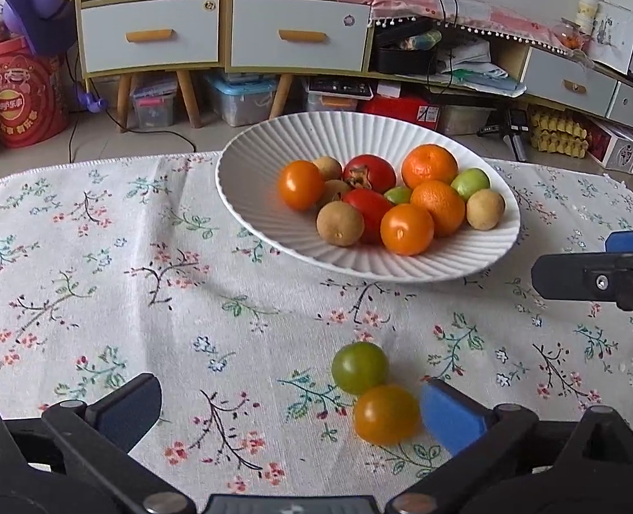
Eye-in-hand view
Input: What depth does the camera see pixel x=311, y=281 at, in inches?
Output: The depth is 10.0 in.
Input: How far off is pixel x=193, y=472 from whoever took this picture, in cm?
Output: 15.9 cm.
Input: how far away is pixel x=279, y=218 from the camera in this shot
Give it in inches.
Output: I'd say 10.1 in.
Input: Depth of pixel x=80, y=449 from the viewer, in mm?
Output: 68 mm from the camera.
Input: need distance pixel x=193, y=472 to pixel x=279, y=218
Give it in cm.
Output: Best guess: 15.4 cm.
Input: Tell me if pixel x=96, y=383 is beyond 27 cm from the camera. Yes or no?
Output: No.
